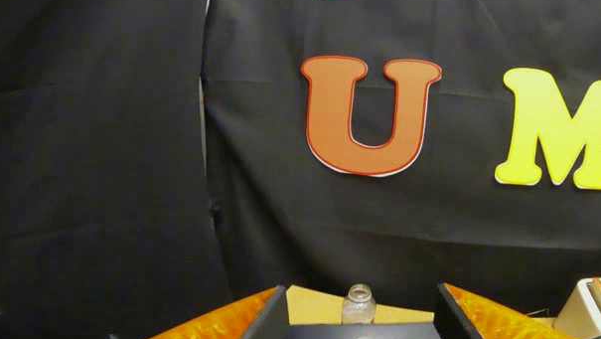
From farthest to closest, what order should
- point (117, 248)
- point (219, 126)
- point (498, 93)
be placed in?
point (219, 126) > point (117, 248) > point (498, 93)

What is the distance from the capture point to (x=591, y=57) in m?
0.42

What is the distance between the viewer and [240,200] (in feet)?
2.76

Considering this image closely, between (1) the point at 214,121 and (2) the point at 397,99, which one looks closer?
(2) the point at 397,99

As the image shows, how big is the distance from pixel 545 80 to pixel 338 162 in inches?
20.26

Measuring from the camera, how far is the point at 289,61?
2.339 ft

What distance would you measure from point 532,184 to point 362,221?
0.40 m

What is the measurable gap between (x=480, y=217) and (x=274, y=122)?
0.53 metres

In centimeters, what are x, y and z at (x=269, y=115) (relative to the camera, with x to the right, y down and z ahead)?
(-7.7, -14.4, 75.0)

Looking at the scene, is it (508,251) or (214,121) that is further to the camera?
(214,121)

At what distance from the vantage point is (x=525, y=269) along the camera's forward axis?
56.5 cm

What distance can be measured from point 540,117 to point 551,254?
1.203ft

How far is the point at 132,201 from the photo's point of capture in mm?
673

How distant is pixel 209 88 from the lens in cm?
78.1

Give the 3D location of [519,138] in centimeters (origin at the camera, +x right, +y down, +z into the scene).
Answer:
(45.2, -7.1, 54.5)

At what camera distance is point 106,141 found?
1.984 feet

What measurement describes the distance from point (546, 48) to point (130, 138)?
946mm

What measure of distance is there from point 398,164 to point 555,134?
1.190 ft

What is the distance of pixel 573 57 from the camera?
17.63 inches

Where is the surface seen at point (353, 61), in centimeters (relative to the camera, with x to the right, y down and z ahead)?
(10.8, -27.1, 65.5)

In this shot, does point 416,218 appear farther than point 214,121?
No

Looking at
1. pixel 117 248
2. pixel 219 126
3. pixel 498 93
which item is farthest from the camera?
pixel 219 126

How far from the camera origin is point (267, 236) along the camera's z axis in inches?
33.02
